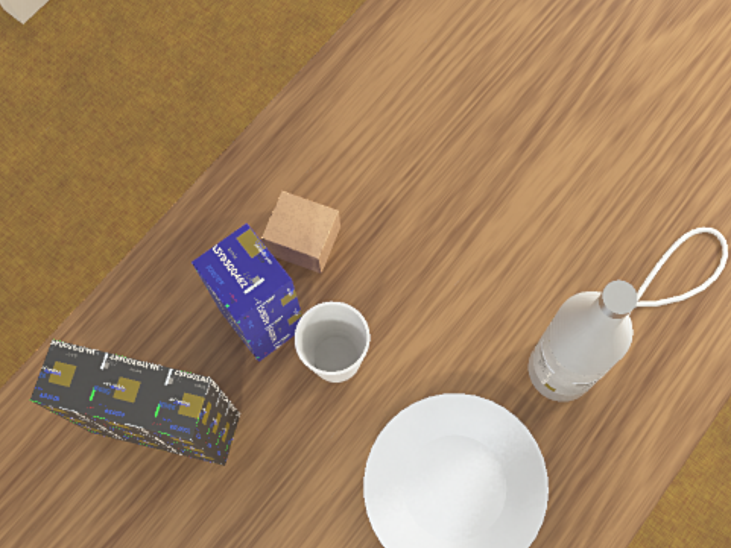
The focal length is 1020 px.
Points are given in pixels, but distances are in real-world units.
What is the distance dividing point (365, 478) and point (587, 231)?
390 millimetres

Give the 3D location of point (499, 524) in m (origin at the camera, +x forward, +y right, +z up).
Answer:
(1.094, 0.144, -0.269)

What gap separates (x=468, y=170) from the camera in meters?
1.220

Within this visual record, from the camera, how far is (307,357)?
1.102 metres

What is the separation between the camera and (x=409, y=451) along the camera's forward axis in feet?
3.668

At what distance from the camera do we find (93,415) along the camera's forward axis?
93.4 centimetres

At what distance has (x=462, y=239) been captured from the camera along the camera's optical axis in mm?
1195

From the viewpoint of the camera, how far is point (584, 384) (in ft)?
3.418

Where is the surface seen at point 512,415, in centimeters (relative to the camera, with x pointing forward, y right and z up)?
(110.9, 16.1, -15.4)

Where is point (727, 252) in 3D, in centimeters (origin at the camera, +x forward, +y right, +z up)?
(117.9, 42.8, 2.5)

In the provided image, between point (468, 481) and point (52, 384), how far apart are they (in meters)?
0.447

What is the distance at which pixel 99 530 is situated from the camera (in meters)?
1.107

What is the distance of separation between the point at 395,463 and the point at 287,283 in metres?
0.257

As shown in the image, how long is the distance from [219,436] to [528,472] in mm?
331

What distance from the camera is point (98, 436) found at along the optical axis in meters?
1.136

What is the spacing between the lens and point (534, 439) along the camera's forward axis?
1101 millimetres
